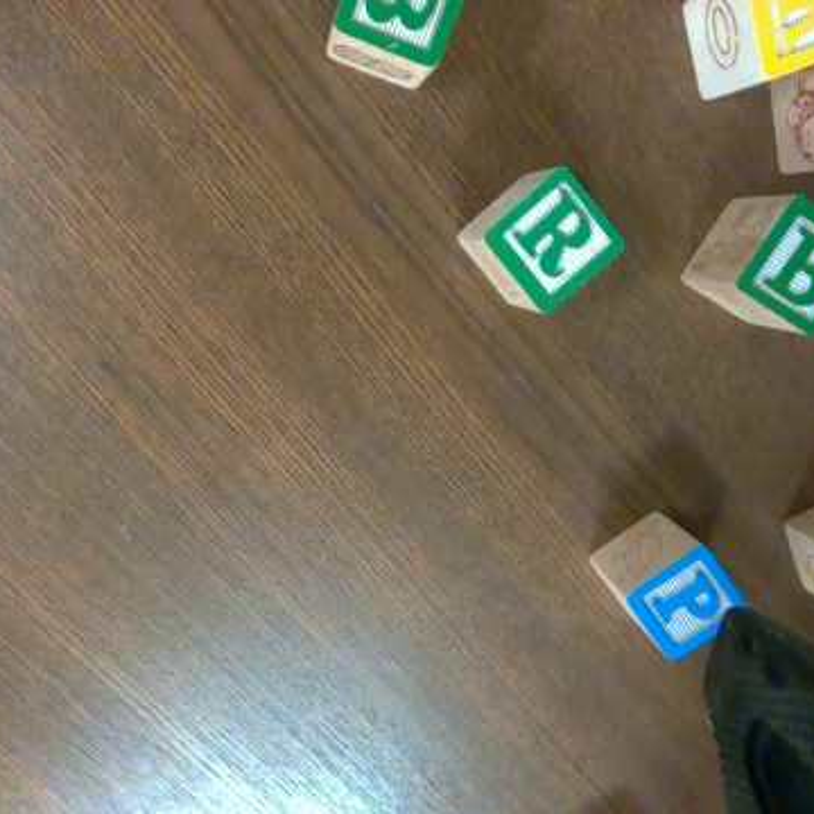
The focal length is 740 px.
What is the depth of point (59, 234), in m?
0.23
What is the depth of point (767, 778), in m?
0.08
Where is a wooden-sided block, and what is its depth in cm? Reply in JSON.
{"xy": [665, 577], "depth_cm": 23.0}
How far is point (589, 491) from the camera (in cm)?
25.5
